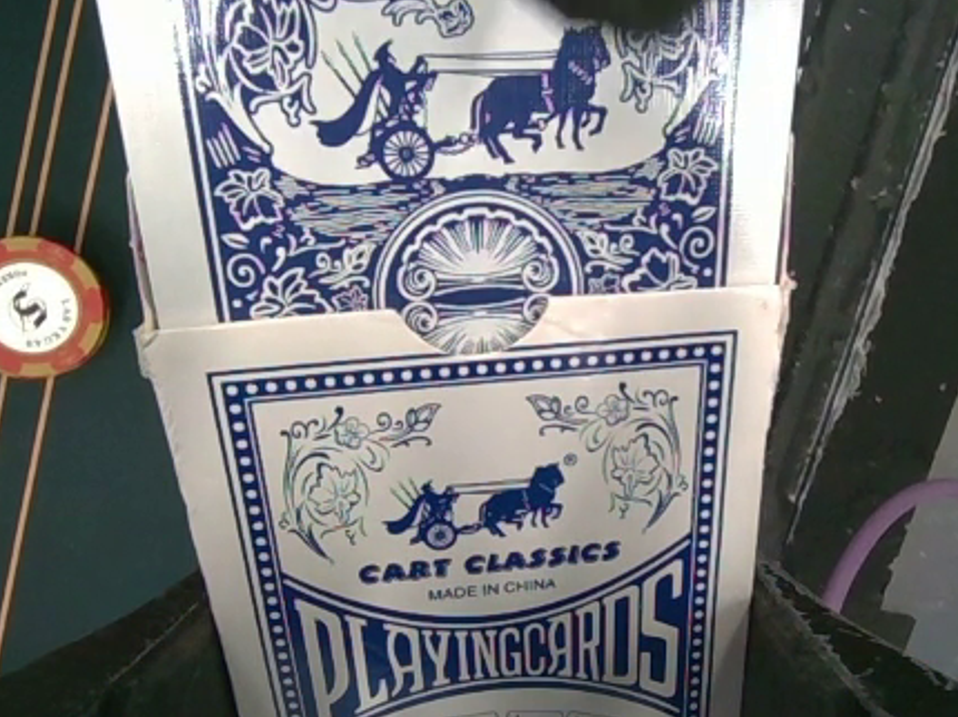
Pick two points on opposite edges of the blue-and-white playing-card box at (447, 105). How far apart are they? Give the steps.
Real size ≈ 6.2 cm
Endpoints: (119, 105), (789, 105)
Size in the image = 789 − 119 = 670 px
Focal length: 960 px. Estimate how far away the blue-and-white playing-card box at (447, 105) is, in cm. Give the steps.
Distance from the camera = focal length × real size ÷ size in the image = 960 × 6.2 ÷ 670 = 8.9 cm
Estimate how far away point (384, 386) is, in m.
0.098
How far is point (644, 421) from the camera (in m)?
0.103
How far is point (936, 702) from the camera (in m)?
0.085
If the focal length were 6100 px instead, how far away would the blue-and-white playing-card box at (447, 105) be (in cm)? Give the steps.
Distance from the camera = focal length × real size ÷ size in the image = 6100 × 6.2 ÷ 670 = 56.4 cm
